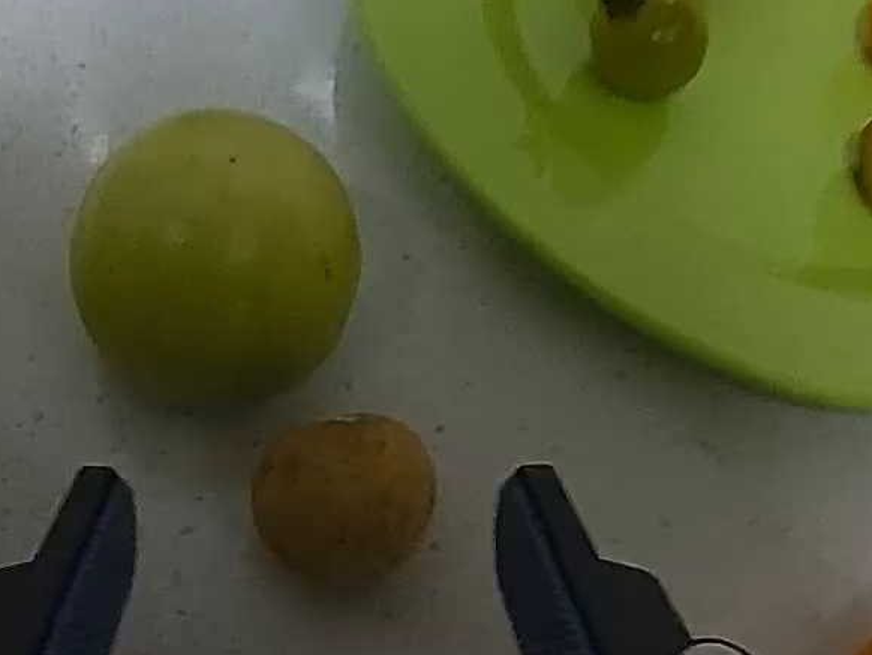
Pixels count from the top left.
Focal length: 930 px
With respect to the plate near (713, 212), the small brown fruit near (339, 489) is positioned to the left in the frame.
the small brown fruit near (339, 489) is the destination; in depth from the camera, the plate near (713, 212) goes closer
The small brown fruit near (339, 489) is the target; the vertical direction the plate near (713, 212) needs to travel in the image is down.
